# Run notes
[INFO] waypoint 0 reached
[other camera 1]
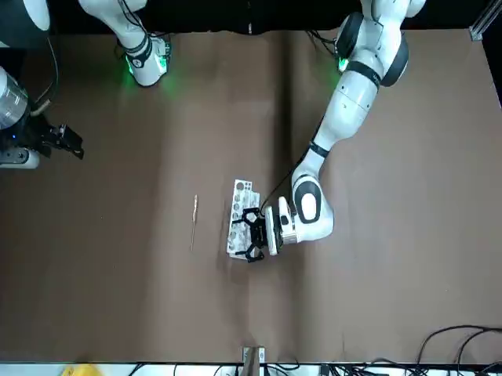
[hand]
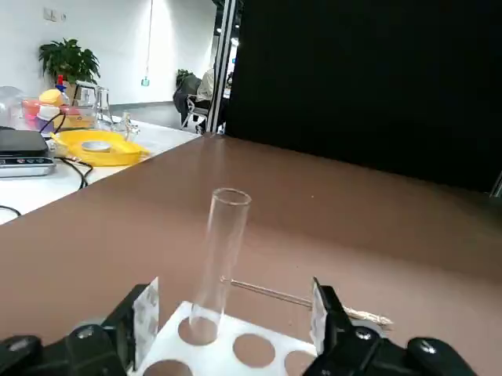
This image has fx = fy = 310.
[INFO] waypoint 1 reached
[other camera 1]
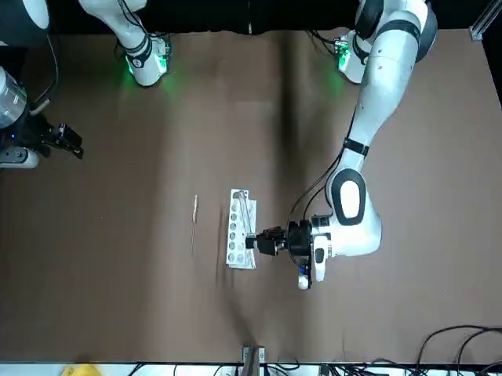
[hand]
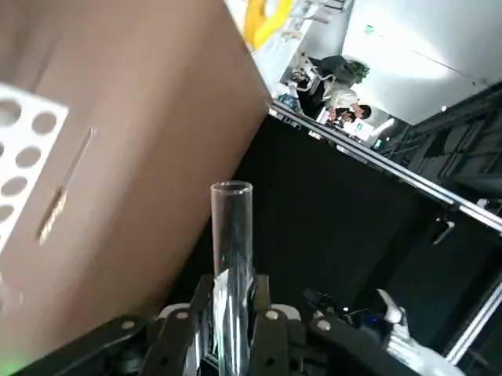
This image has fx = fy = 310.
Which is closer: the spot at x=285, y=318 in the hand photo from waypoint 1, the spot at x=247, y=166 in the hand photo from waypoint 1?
The spot at x=285, y=318 in the hand photo from waypoint 1
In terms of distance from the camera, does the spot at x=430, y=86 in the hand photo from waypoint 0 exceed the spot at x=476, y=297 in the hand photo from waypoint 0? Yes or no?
Yes
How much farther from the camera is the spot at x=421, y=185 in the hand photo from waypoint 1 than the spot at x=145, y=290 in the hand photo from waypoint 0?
108.5 cm
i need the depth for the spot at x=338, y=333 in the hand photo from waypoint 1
9.7 cm
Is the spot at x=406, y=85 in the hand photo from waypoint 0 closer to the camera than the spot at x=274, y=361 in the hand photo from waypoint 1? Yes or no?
No
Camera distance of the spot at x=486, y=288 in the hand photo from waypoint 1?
119.8 cm
